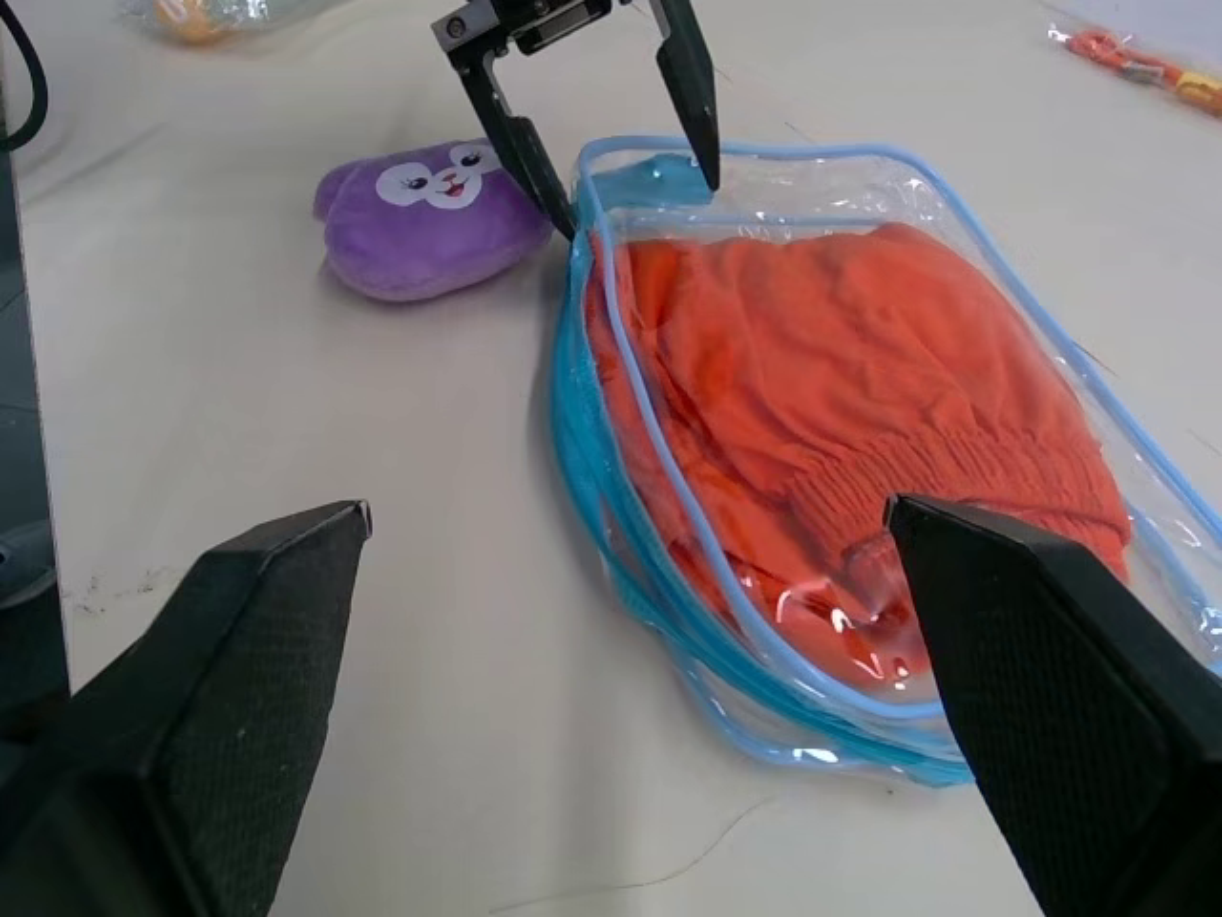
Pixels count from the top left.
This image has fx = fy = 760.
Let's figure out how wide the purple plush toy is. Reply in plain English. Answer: Just about 8 cm.
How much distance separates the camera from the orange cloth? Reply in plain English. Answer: Around 24 cm.
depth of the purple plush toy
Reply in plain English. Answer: Maybe 28 cm.
